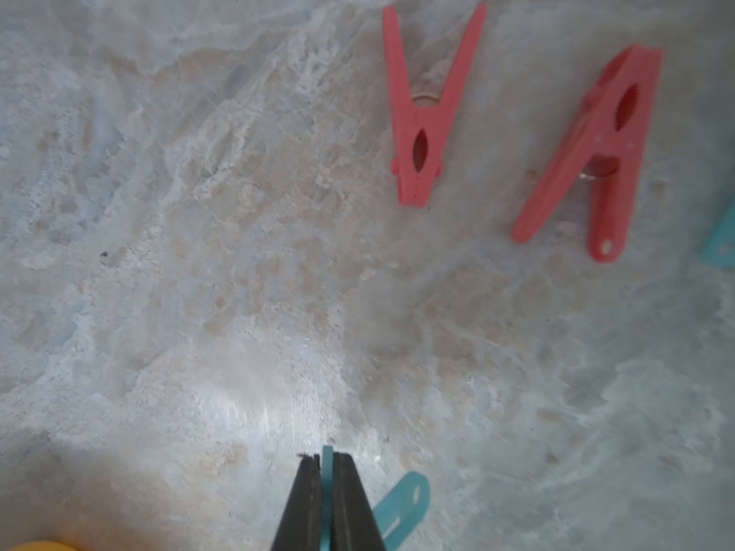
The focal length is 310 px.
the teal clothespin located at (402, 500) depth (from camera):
14 centimetres
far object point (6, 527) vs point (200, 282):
point (6, 527)
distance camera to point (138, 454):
14 centimetres
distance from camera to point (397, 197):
12 centimetres
